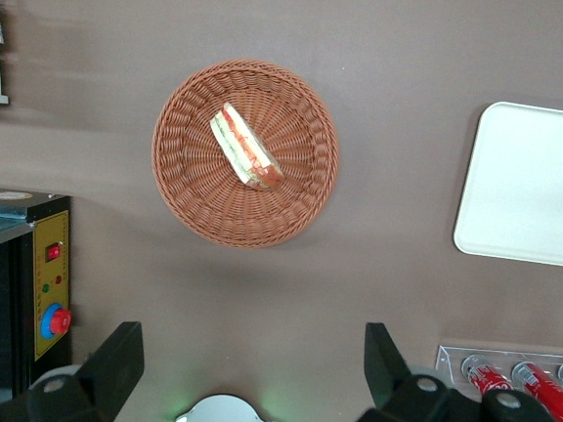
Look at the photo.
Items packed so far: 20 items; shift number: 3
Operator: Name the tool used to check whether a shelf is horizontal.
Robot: A spirit level
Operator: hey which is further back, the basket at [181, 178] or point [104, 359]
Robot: the basket at [181, 178]
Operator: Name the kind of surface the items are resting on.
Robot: A plain grey surface
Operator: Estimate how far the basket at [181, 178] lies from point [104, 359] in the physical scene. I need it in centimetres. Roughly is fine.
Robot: 54 cm
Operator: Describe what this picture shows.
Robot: A wrapped sandwich sits in a round woven basket, with a white tray, some red cans and a black and yellow machine around it.
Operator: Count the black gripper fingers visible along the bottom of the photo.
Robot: There are two black gripper fingers.
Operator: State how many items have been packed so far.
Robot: 20 items
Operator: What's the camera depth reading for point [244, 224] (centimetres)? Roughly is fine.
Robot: 65 cm
